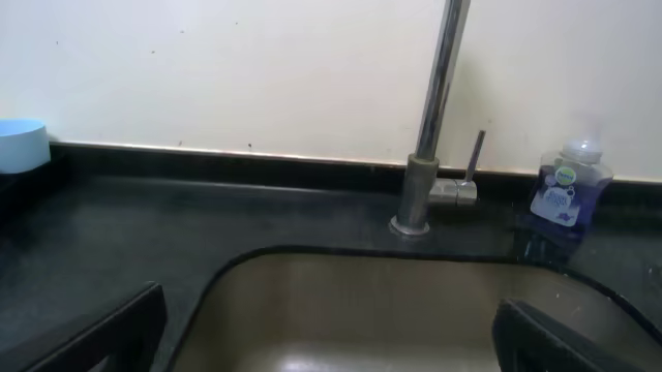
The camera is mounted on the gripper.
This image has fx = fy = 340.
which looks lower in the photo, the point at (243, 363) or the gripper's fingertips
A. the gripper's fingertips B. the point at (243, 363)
B.

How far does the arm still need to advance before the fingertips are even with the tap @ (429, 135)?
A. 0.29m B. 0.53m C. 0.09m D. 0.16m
A.

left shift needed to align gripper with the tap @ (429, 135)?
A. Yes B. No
B.

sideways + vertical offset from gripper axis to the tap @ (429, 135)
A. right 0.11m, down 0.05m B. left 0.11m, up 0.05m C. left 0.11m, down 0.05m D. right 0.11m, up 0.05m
A.

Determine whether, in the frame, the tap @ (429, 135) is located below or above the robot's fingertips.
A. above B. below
A.

